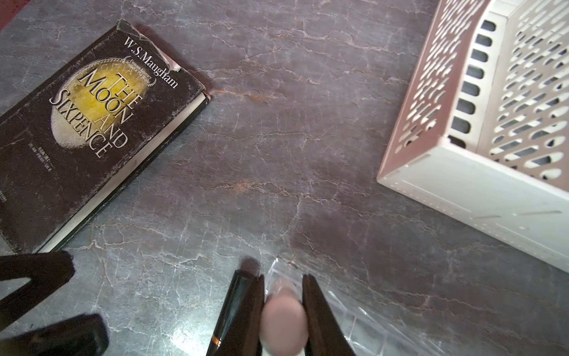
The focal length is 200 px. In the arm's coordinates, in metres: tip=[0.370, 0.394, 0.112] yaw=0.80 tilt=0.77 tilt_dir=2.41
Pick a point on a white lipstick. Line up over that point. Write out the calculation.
White lipstick: pixel (284, 320)
Going straight down, the gripper lands at: (282, 288)
Gap right in the picture ≈ 0.002 m
Gap up in the picture ≈ -0.005 m
Picture right, in the arm's axes = (cos(yaw), sin(yaw)) = (cos(0.80), sin(0.80)) = (0.697, 0.717)
Picture up, in the arm's axes = (-sin(yaw), cos(yaw)) = (-0.717, 0.697)
Move = gap right * picture right + gap up * picture up = 0.002 * (0.697, 0.717) + (-0.005) * (-0.717, 0.697) = (0.005, -0.002) m
Goal = tip + move = (0.370, 0.394) + (0.005, -0.002) = (0.375, 0.392) m
Distance to move = sqrt(0.005^2 + (-0.002)^2) = 0.005 m
Lined up to begin with (within 0.02 m)? 0.005 < 0.02, so yes
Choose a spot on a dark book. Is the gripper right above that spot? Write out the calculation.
Dark book: pixel (92, 129)
Going straight down, the gripper lands at: (282, 288)
Gap right in the picture ≈ -0.198 m
Gap up in the picture ≈ 0.122 m
Picture right, in the arm's axes = (cos(yaw), sin(yaw)) = (cos(0.80), sin(0.80)) = (0.697, 0.717)
Picture up, in the arm's axes = (-sin(yaw), cos(yaw)) = (-0.717, 0.697)
Move = gap right * picture right + gap up * picture up = -0.198 * (0.697, 0.717) + 0.122 * (-0.717, 0.697) = (-0.225, -0.057) m
Goal = tip + move = (0.370, 0.394) + (-0.225, -0.057) = (0.145, 0.337) m
Distance to move = sqrt((-0.225)^2 + (-0.057)^2) = 0.232 m
Lined up (within 0.02 m)? 0.232 >= 0.02, so no
